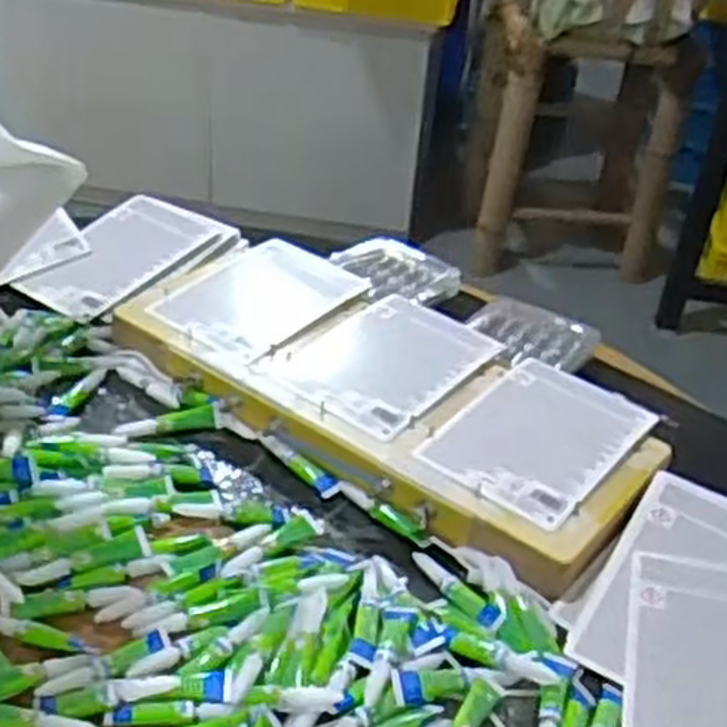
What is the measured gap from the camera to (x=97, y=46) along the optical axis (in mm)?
2557

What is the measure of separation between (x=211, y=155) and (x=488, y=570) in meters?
2.120

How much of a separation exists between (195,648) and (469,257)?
2130 mm

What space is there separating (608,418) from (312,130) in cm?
192.1

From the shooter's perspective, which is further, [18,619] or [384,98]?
[384,98]

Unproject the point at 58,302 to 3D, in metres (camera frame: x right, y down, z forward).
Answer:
(-0.261, -0.052, 0.882)

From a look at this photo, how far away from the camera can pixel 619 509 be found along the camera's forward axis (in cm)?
70.1

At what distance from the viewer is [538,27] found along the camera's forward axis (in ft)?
7.674

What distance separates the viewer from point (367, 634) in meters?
0.616

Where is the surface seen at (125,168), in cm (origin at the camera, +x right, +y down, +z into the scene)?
(-61.0, -49.7, 267.0)

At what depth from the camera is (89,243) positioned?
3.117 feet

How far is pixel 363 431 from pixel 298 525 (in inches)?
3.54

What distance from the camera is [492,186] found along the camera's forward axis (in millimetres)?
2517

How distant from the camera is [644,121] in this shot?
2.579 m

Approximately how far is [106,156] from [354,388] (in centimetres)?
207.4

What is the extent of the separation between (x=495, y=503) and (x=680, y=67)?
6.484ft

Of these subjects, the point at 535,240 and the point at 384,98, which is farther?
the point at 535,240

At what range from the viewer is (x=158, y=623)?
60.2 cm

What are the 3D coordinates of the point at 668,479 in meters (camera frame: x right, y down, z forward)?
(0.214, 0.082, 0.728)

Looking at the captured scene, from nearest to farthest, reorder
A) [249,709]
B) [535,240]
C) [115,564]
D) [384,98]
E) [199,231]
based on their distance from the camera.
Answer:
1. [249,709]
2. [115,564]
3. [199,231]
4. [384,98]
5. [535,240]

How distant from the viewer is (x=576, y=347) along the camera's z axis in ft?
2.963

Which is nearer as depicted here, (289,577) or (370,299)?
(289,577)

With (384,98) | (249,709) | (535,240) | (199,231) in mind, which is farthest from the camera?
(535,240)
